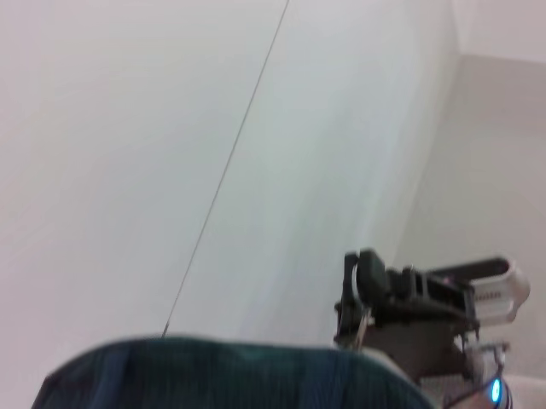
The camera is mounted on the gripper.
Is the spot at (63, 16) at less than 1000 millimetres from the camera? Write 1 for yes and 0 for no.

1

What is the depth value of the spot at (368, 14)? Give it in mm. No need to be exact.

975

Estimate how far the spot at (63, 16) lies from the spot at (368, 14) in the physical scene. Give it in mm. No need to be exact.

672

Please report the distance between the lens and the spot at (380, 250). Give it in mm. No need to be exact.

1444

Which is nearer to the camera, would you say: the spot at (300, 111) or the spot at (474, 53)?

spot at (300, 111)

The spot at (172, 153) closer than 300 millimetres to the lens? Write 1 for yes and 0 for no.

0

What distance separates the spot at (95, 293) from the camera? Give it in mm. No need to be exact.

562

